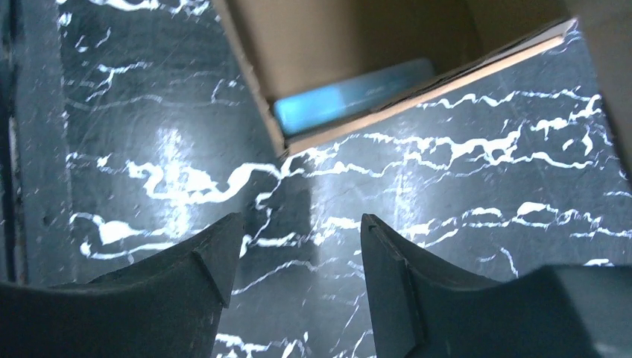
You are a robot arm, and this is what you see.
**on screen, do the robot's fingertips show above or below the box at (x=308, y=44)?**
below

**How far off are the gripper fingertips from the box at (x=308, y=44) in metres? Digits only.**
0.138

